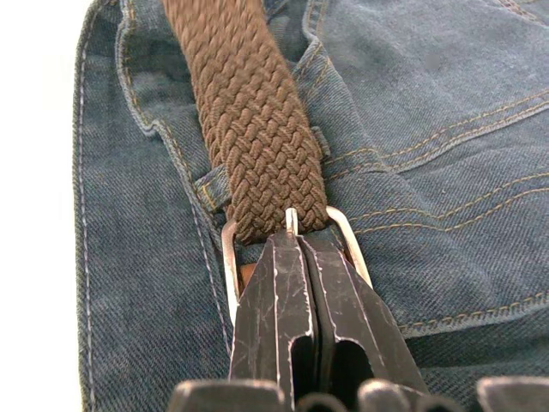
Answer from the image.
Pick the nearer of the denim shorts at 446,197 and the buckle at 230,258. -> buckle
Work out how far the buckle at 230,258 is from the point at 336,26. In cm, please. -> 14.7
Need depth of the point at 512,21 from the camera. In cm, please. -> 19.0
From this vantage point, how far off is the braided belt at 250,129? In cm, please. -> 10.8
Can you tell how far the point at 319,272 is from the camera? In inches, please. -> 2.9
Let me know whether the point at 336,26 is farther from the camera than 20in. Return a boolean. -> false
